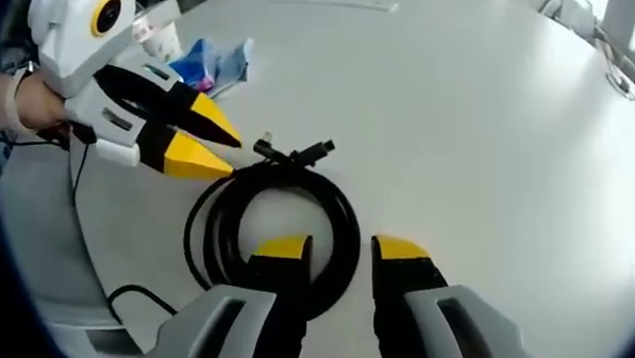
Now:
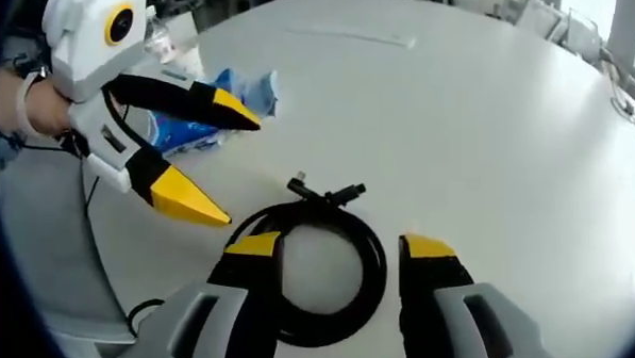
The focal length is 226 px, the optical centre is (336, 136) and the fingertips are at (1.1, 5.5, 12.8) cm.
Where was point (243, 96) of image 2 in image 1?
[218, 66]
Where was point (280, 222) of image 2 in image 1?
[244, 188]
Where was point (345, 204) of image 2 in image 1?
[313, 164]
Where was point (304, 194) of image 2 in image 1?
[268, 154]
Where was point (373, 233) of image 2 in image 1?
[342, 194]
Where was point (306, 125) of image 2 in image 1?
[278, 87]
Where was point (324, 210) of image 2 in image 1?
[290, 171]
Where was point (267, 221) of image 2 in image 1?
[230, 184]
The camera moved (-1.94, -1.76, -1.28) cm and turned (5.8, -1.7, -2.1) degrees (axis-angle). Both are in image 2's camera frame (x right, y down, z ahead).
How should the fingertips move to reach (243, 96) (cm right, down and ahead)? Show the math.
Same point in image 1: (218, 66)
Lens distortion: too large to triangulate
Depth ≈ 28.2 cm
Right of the camera ≈ -12.4 cm
Down from the camera ≈ -5.4 cm
Offset = (right, down, depth) − fingertips = (-12.4, -5.4, 28.2) − (1.1, 5.5, 12.8) = (-13.5, -10.9, 15.4) cm
Would closing now pinch that exact spot? no
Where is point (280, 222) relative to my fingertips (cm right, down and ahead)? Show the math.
Same point in image 1: (244, 188)
Lens distortion: small
With the camera's turn undone = (244, 188) rotated by (-5.8, 1.7, 2.1) degrees = (247, 209)
Shift in x = 247 − 280 = -33 px
Pixels from centre = 247 − 336 = -89 px
Depth = (focal length × move right − pixels from centre × move ahead) ÷ shift = (226 × (-1.94) − (-89) × (-1.28)) ÷ (-33) = (-438.44 − 113.92) ÷ (-33) = -552.36 ÷ (-33) = 16.7 cm
Right of the camera ≈ -4.5 cm
Down from the camera ≈ 6.8 cm
Offset = (right, down, depth) − fingertips = (-4.5, 6.8, 16.7) − (1.1, 5.5, 12.8) = (-5.6, 1.3, 3.9) cm
Would closing now pinch that exact spot? no
